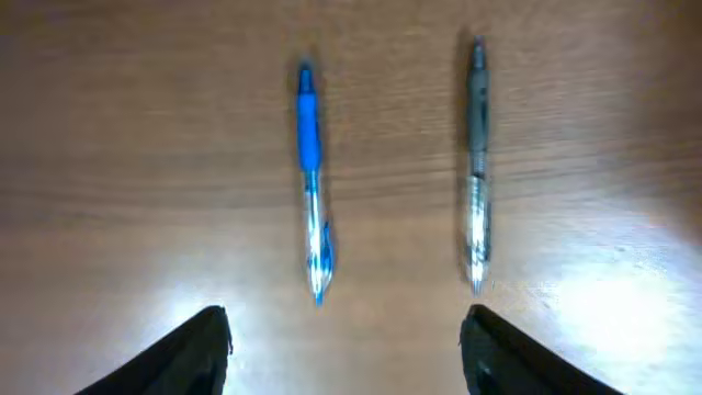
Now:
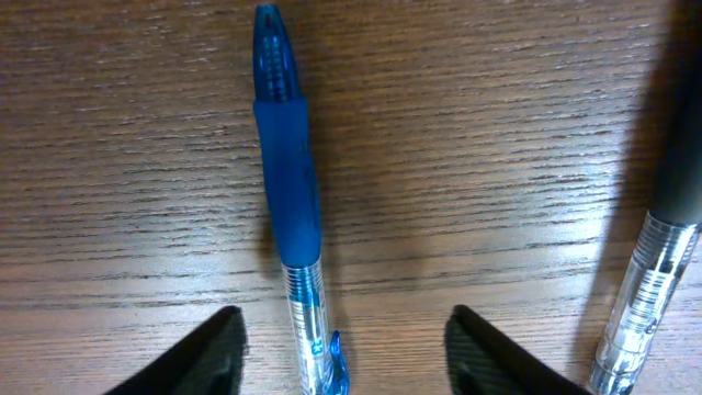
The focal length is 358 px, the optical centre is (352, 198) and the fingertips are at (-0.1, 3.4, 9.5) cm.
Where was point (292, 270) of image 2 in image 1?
[306, 173]
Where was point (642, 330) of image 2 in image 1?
[478, 214]
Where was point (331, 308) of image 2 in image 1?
[325, 207]
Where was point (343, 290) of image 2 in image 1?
[332, 197]
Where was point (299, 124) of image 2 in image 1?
[313, 104]
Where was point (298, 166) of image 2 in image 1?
[312, 122]
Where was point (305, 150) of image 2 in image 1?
[315, 114]
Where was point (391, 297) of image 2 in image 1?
[357, 203]
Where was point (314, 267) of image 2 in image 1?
[317, 172]
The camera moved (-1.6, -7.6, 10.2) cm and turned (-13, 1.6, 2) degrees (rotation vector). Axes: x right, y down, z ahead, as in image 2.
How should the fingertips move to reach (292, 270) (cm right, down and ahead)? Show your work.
Same point in image 1: (306, 173)
Lens distortion: small
With the camera's turn undone = (306, 173) rotated by (13, -1.6, -2) degrees = (291, 90)
Shift in y = 90 - 270 = -180 px
Pixels from centre = 90 - 198 = -108 px
Depth = (focal length * move down - pixels from centre * move ahead) / shift = (358 * (-7.6) - (-108) * 10.2) / (-180) = (-2720.8 - (-1101.6)) / (-180) = -1619.2 / (-180) = 9.0 cm
Right of the camera = (x - centre x) * depth / focal length = (292 - 352) * 9.0 / 358 = -1.5 cm
Down from the camera = (y - centre y) * depth / focal length = (270 - 198) * 9.0 / 358 = 1.8 cm
Offset = (right, down, depth) - fingertips = (-1.5, 1.8, 9.0) - (-0.1, 3.4, 9.5) = (-1.4, -1.6, -0.5) cm
Would closing now pinch that exact spot? maybe
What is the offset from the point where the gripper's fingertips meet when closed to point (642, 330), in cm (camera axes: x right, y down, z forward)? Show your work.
Same point in image 1: (478, 214)
Lens distortion: small
With the camera's turn undone = (478, 214) rotated by (13, -1.6, -2) degrees = (468, 128)
Shift in y = 128 - 330 = -202 px
Pixels from centre = 128 - 198 = -70 px
Depth = (focal length * move down - pixels from centre * move ahead) / shift = (358 * (-7.6) - (-70) * 10.2) / (-202) = (-2720.8 - (-714)) / (-202) = -2006.8 / (-202) = 9.9 cm
Right of the camera = (x - centre x) * depth / focal length = (642 - 352) * 9.9 / 358 = 8.0 cm
Down from the camera = (y - centre y) * depth / focal length = (330 - 198) * 9.9 / 358 = 3.7 cm
Offset = (right, down, depth) - fingertips = (8.0, 3.7, 9.9) - (-0.1, 3.4, 9.5) = (8.1, 0.3, 0.4) cm
Would closing now pinch that exact spot? no
